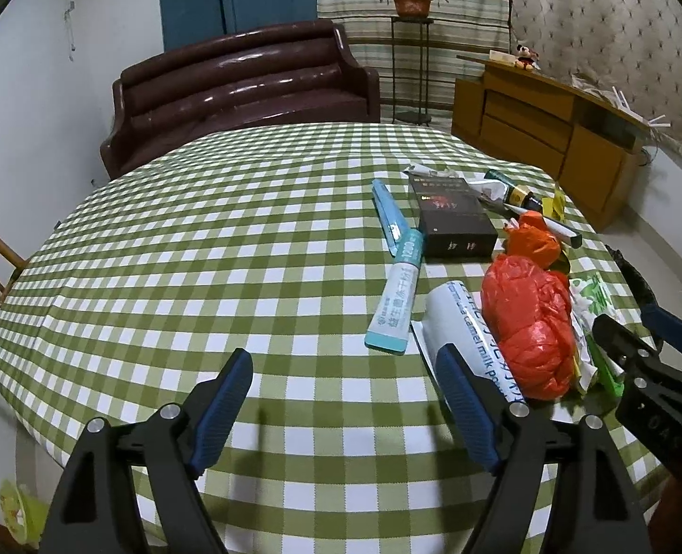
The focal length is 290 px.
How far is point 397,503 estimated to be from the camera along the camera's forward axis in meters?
0.10

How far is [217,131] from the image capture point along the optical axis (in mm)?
1391

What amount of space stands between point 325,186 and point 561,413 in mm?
283

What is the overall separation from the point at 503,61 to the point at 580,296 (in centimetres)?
207.1

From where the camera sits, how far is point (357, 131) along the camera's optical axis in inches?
18.16

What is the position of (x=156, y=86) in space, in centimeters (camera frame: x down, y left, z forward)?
(-139.6, 136.1, 144.1)

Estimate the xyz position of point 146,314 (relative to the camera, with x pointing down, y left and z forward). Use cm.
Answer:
(2.9, 15.0, 18.4)

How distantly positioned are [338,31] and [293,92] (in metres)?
0.70

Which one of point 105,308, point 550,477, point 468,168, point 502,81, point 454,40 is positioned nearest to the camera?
point 550,477

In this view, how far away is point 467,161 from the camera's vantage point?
1.046 ft

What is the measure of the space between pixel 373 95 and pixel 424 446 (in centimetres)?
203.8

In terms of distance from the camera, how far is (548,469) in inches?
3.75

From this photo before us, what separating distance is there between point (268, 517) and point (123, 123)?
2302 mm

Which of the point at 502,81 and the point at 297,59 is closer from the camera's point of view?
the point at 502,81

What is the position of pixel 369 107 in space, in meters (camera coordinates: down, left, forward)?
(-1.162, -0.192, 1.721)

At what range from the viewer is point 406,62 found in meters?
1.72

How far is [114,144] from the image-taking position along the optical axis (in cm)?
125.9

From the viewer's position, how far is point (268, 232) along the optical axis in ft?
0.79

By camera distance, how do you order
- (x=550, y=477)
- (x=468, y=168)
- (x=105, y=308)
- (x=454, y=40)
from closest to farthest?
(x=550, y=477) → (x=105, y=308) → (x=468, y=168) → (x=454, y=40)

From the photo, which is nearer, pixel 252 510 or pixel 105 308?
pixel 252 510

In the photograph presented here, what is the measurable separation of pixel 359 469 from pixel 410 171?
0.28 metres

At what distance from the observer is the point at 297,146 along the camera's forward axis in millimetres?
421

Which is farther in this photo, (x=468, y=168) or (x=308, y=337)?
(x=468, y=168)
